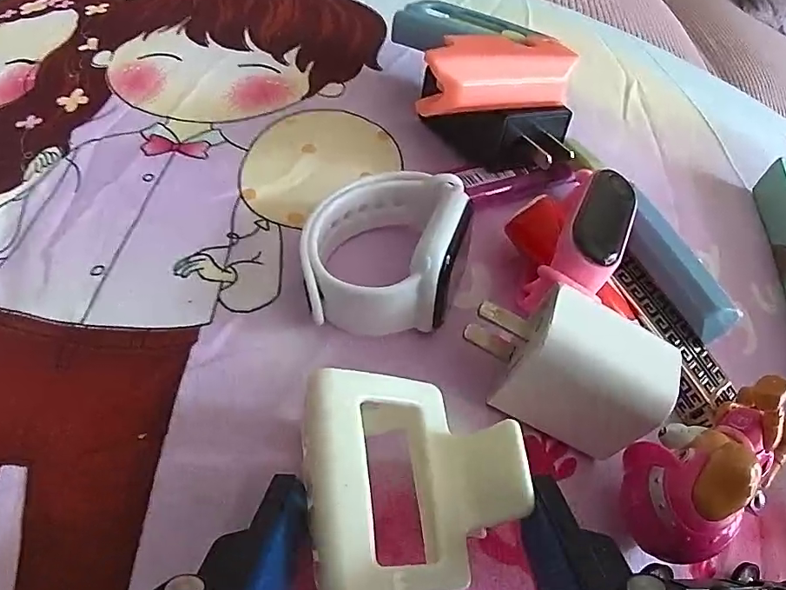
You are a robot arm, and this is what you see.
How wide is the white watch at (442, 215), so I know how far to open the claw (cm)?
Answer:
Maybe 4.6 centimeters.
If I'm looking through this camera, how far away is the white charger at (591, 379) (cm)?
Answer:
About 13.1 centimeters.
